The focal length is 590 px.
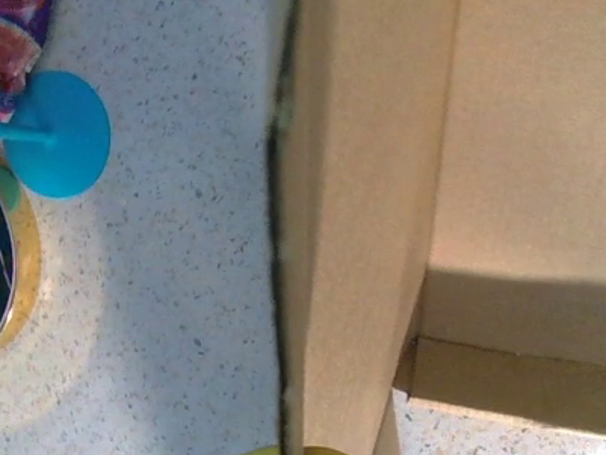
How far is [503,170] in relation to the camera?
10.19 inches

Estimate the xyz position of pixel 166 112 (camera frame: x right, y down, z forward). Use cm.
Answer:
(-7.6, -6.3, 33.0)

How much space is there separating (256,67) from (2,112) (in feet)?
0.489

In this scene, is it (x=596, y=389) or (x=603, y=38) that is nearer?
(x=603, y=38)

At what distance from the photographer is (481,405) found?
25.5 cm

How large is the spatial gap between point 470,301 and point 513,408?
0.170ft

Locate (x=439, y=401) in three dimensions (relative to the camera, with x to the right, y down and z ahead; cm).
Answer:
(6.0, 7.7, 25.7)

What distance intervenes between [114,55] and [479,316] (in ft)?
0.797

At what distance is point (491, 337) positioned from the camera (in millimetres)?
280

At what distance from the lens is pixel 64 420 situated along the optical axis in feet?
1.201

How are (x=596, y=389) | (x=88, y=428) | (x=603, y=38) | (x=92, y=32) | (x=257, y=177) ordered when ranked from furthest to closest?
(x=88, y=428) → (x=92, y=32) → (x=257, y=177) → (x=596, y=389) → (x=603, y=38)

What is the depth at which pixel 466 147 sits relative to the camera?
10.20 inches

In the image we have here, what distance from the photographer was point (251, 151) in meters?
0.317

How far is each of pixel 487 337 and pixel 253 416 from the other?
139mm

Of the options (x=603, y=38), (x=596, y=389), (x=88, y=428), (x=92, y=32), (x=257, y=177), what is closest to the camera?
(x=603, y=38)

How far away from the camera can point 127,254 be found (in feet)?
1.127

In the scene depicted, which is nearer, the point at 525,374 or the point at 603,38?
the point at 603,38

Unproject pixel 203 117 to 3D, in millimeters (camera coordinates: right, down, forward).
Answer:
(-54, -60, 324)

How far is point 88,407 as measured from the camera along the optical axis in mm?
360

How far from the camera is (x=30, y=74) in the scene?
0.347 metres

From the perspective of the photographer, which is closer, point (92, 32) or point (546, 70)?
point (546, 70)

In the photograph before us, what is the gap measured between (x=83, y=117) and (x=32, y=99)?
35mm

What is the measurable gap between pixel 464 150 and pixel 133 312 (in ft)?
0.685
